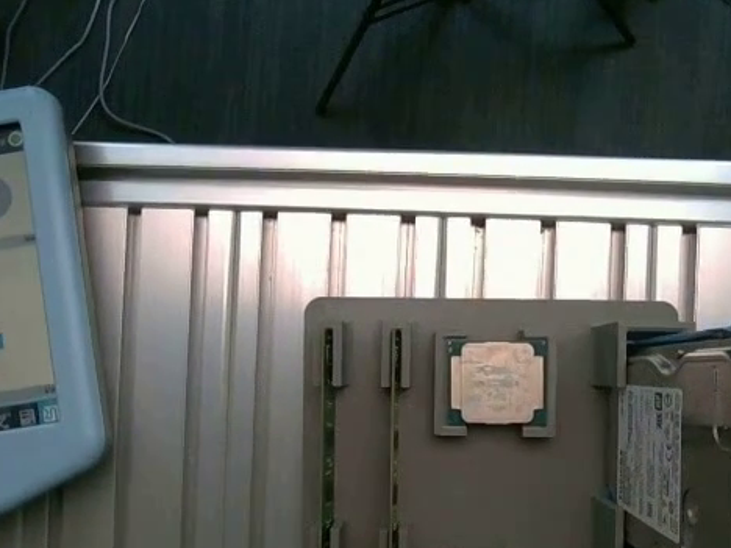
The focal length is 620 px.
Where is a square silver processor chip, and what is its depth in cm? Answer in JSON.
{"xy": [495, 375], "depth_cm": 32.8}
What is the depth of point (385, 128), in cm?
116.8
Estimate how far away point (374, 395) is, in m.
0.343
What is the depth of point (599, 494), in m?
0.338
